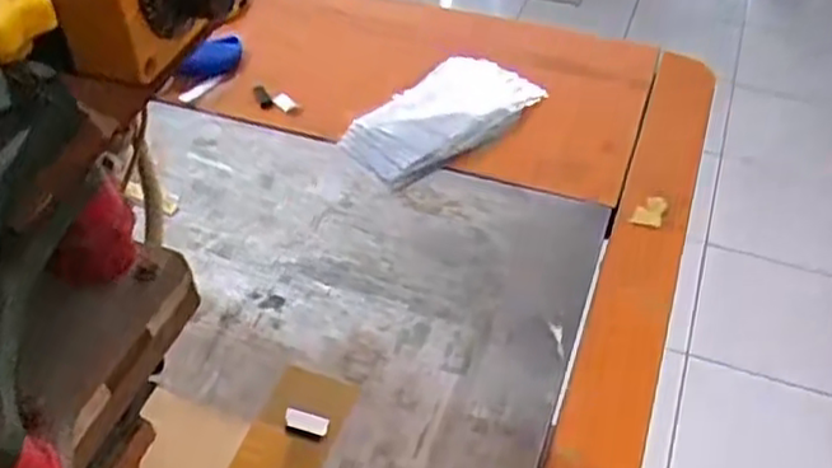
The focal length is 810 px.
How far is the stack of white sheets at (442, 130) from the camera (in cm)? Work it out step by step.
Opposite edges: (366, 169), (514, 71)
Physical size ≈ 13.7 cm
Size in the image = √((514 − 366)² + (169 − 71)²) = 178 px
Depth = focal length × physical size ÷ size in the image = 810 × 13.7 ÷ 178 = 62.3 cm
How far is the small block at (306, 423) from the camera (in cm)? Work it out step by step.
Opposite edges: (284, 416), (328, 428)
Physical size ≈ 2.5 cm
Size in the image = √((328 − 284)² + (428 − 416)²) = 46 px
Depth = focal length × physical size ÷ size in the image = 810 × 2.5 ÷ 46 = 44.0 cm
